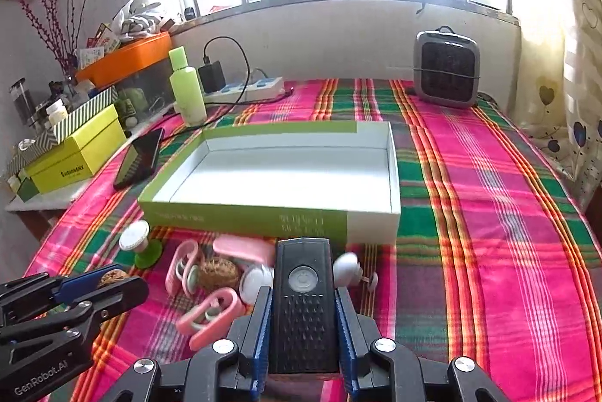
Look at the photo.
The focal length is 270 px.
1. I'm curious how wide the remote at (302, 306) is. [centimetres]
3
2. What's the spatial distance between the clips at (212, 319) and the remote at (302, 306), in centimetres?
8
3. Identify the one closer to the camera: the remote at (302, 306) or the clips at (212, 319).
remote
